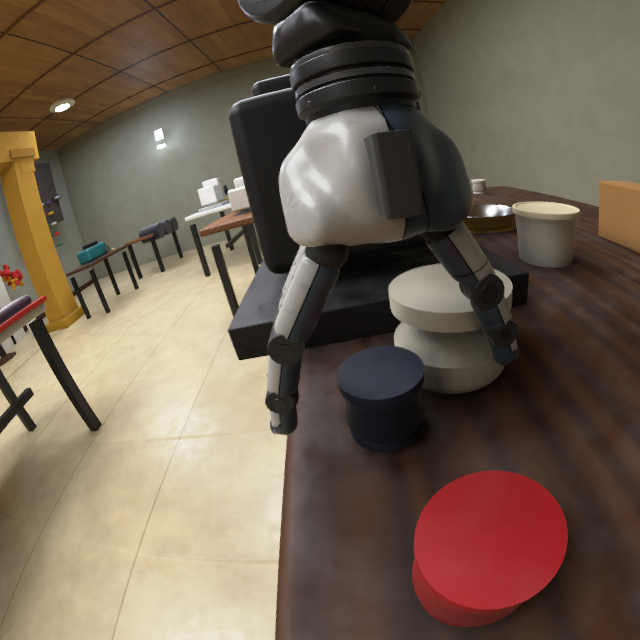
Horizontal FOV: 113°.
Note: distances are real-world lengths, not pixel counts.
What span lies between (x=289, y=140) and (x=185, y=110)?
21.789 ft

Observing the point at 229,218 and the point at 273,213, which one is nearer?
the point at 273,213

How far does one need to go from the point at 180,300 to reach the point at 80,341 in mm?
1260

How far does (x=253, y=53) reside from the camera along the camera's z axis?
13.977 feet

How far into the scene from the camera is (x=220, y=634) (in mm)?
554

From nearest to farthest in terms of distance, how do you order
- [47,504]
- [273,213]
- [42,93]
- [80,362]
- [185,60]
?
[273,213] < [47,504] < [80,362] < [42,93] < [185,60]

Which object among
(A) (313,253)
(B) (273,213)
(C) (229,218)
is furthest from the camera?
(C) (229,218)

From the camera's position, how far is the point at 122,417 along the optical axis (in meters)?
1.543

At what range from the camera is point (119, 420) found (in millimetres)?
1522

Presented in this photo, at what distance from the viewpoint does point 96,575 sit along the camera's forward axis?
69.3 centimetres

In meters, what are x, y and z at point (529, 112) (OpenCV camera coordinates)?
(2.263, -2.241, 2.486)

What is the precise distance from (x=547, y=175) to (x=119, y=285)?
255.90 inches

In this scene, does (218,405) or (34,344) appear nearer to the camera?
(218,405)

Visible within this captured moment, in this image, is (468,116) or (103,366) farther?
(468,116)

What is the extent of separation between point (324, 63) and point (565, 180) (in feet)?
11.606

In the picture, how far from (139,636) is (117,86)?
637.9 centimetres

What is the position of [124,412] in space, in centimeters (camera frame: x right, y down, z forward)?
(-112.5, 53.3, 158.4)

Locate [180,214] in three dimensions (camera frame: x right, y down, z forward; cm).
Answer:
(-284.8, -215.4, 597.7)

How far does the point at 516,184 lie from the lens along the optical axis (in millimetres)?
3260

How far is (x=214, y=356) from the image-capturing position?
1.981 meters

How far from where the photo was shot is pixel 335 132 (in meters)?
0.115

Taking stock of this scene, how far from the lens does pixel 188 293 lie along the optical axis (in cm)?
339.8

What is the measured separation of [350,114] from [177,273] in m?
4.935
